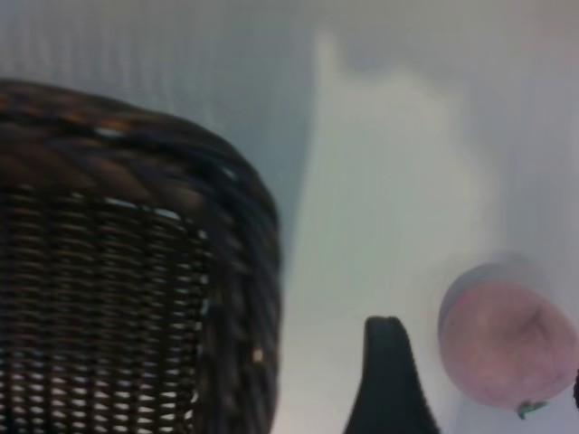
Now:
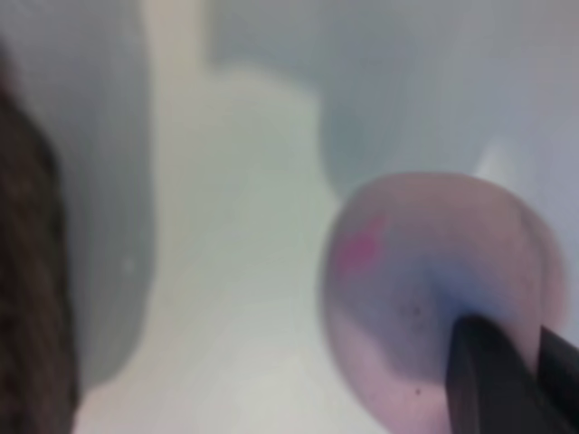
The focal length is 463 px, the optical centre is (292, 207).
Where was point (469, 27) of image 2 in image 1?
[532, 199]
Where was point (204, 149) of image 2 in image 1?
[341, 249]
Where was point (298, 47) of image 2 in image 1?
[416, 193]
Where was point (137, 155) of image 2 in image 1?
[295, 246]
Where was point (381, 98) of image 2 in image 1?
[467, 235]
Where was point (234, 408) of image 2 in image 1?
out of view
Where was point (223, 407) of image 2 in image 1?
out of view
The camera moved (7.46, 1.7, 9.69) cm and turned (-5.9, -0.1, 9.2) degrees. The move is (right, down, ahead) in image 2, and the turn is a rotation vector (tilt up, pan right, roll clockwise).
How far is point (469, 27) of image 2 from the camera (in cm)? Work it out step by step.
Same point in image 1: (532, 199)
Lens distortion: small
Without the rotation = (532, 199) rotated by (5.9, 0.1, -9.2) degrees = (528, 112)
Disparity in y = 112 - 27 = 85 px
Pixels from centre = 112 - 207 = -95 px
Depth = (focal length * move down - pixels from centre * move ahead) / disparity = (463 * 1.7 - (-95) * 9.69) / 85 = (787.1 - (-920.55)) / 85 = 1707.65 / 85 = 20.1 cm
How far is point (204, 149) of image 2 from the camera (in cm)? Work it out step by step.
Same point in image 1: (341, 249)
Lens distortion: small
Without the rotation = (341, 249) rotated by (5.9, 0.1, -9.2) degrees = (344, 193)
Disparity in x = 344 - 204 = 140 px
Pixels from centre = 344 - 292 = 52 px
Depth = (focal length * move right - pixels from centre * move ahead) / disparity = (463 * 7.46 - 52 * 9.69) / 140 = (3453.98 - 503.88) / 140 = 2950.1 / 140 = 21.1 cm
